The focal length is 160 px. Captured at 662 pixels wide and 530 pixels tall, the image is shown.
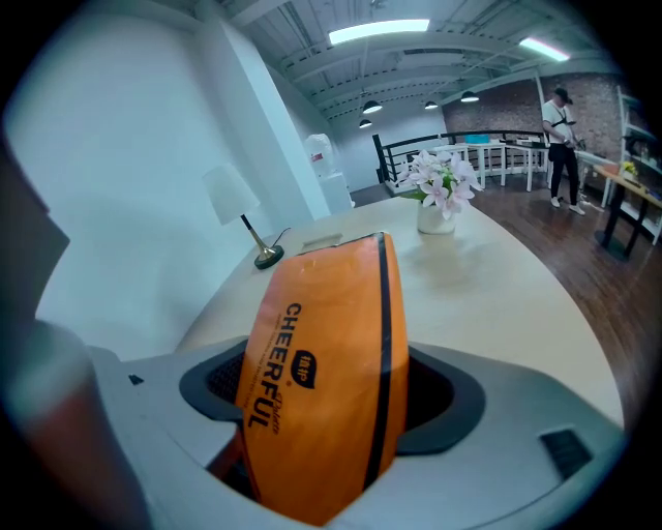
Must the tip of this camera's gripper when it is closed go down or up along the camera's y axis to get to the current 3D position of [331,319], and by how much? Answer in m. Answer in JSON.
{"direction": "up", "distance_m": 0.023}

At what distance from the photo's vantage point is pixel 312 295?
3.79 inches

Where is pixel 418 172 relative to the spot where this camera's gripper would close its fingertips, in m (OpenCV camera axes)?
(0.212, -0.262, 0.192)

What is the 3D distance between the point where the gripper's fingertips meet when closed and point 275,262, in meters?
0.501

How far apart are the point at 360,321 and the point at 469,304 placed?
0.812ft

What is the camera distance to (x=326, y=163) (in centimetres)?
144.2

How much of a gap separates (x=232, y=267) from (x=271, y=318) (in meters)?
0.741

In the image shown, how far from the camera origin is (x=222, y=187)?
405 mm

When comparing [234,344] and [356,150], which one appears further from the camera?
[356,150]

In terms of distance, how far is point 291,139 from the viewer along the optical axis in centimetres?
98.6

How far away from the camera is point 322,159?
4.648 feet

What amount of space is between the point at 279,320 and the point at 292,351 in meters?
0.024

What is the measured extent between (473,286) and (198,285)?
0.835 m

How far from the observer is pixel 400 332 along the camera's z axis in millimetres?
67

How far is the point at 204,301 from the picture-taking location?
527 mm

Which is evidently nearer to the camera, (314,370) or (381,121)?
(314,370)

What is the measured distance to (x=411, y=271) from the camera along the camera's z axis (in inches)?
11.94

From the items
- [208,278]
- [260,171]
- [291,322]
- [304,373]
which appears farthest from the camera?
[260,171]

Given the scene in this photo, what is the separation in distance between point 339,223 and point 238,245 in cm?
53.7

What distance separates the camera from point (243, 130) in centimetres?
75.3

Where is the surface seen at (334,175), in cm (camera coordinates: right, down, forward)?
(6.1, -92.1, 150.0)

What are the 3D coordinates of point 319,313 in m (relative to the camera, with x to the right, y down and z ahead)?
(-0.006, 0.028, 0.088)

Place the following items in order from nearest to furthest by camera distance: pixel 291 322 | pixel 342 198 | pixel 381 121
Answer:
pixel 291 322 < pixel 342 198 < pixel 381 121

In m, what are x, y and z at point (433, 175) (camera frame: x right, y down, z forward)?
(0.226, -0.190, 0.273)

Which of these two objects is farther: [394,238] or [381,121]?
[381,121]

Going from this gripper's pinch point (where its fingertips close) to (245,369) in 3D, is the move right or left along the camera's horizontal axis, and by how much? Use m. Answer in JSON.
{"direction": "left", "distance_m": 0.040}

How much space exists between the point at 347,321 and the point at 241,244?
2.798ft
